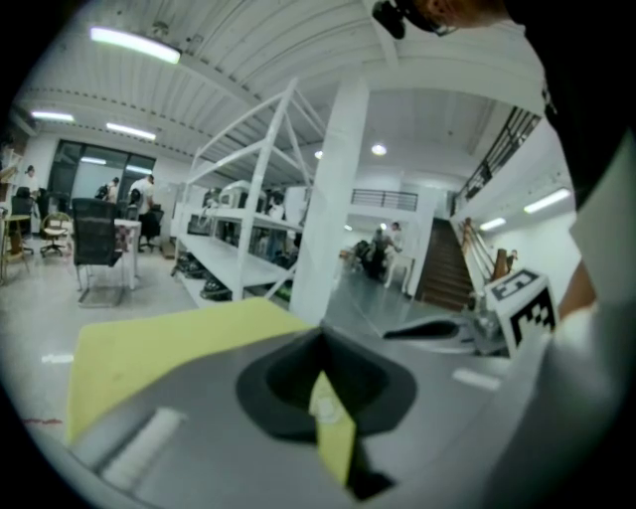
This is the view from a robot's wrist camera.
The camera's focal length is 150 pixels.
- Any idea how far the spot at pixel <344, 129> is from the spot at pixel <418, 146>? In inches, please. Roughly is fine.
= 256
- Any idea how far the spot at pixel <300, 298> is from the spot at pixel <207, 326>? In inches, please. Roughly is fine.
= 31
- Any idea how far the spot at pixel <436, 257> is from the spot at pixel <296, 226>? In inches, please. Roughly is fine.
= 143
- What depth would a depth sensor at the camera report for the spot at pixel <207, 326>? In inches, please. Roughly is fine.
= 13
- Which one's further back, the spot at pixel <418, 146> or the spot at pixel <344, 129>?
= spot at pixel <418, 146>
- So how far away from us is the spot at pixel <300, 298> in this picture? In inches, please. Roughly is fine.
= 43
